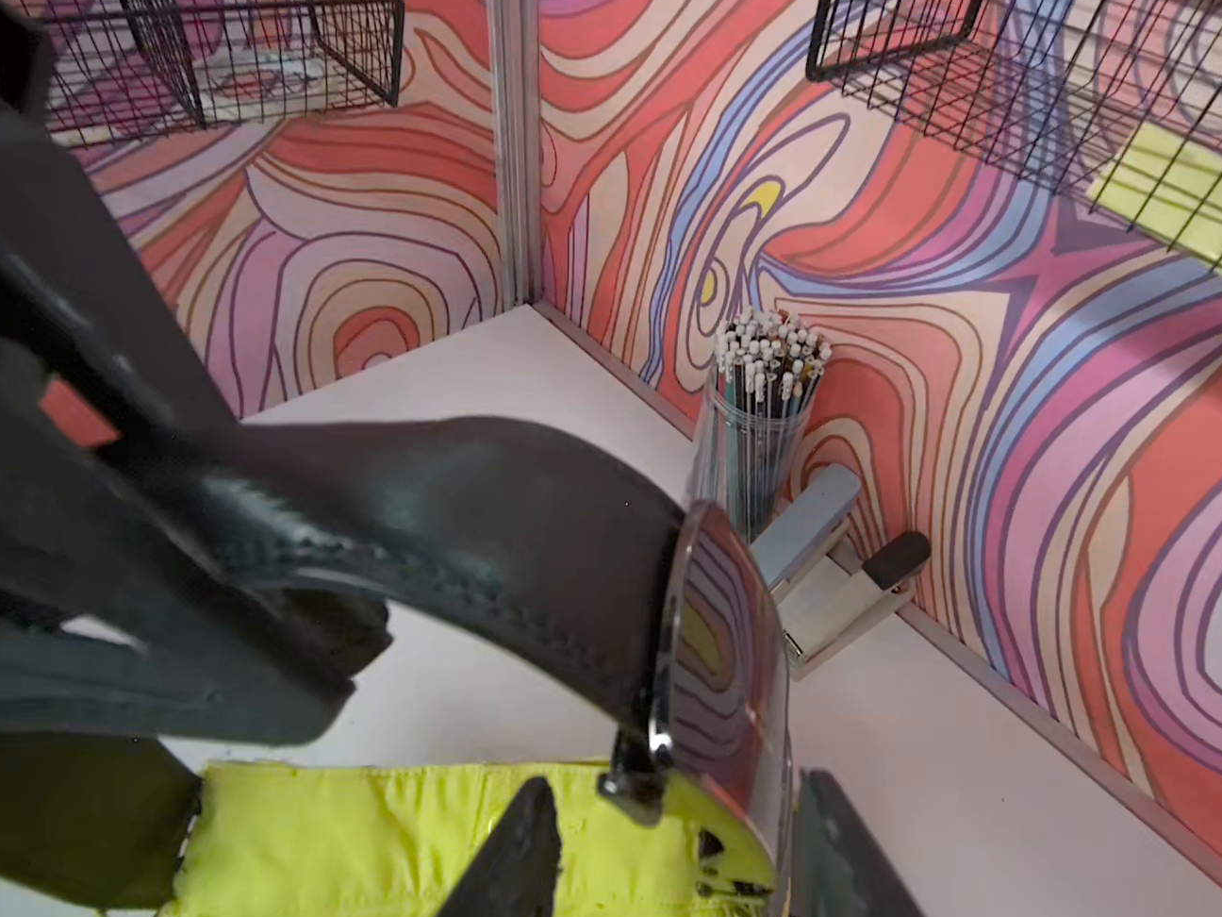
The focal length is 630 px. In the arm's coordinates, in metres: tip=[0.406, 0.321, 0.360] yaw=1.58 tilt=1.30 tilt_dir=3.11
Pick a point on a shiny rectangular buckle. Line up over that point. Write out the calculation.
Shiny rectangular buckle: at (730, 656)
Going straight down, the gripper lands at: (688, 806)
Gap right in the image: about 0.004 m
Gap up in the image: about 0.017 m
Image right, in the arm's axes = (cos(yaw), sin(yaw)) = (cos(1.58), sin(1.58)) = (-0.009, 1.000)
Image up, in the arm's axes = (-sin(yaw), cos(yaw)) = (-1.000, -0.009)
Move = gap right * image right + gap up * image up = 0.004 * (-0.009, 1.000) + 0.017 * (-1.000, -0.009) = (-0.017, 0.004) m
Target = tip + move = (0.406, 0.321) + (-0.017, 0.004) = (0.389, 0.325) m
Length of the move = sqrt((-0.017)^2 + 0.004^2) = 0.017 m
Already lined up (within 0.02 m)? 0.017 < 0.02, so yes
